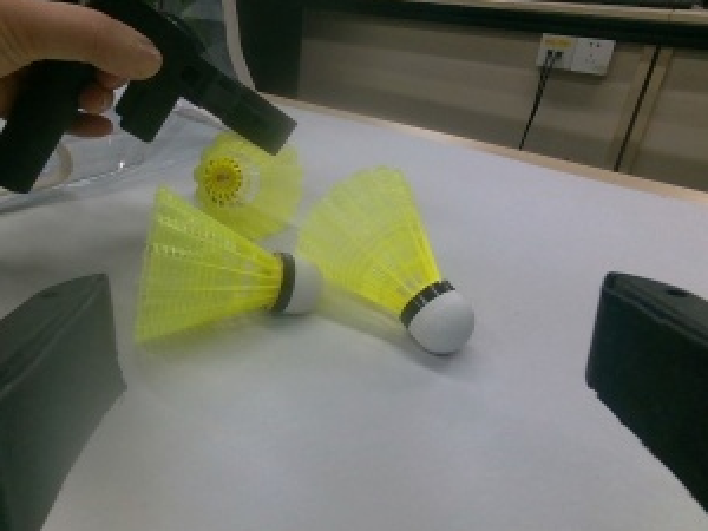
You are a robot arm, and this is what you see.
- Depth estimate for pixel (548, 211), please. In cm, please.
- It's about 35.7 cm away.
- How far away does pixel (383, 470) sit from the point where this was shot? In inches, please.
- Roughly 6.5 in.
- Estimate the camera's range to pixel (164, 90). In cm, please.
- The depth is 22.7 cm.
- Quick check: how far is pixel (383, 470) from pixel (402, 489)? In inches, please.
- roughly 0.3 in
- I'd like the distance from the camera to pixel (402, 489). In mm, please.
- It's 159 mm away.
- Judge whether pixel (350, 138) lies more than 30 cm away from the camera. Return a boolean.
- True
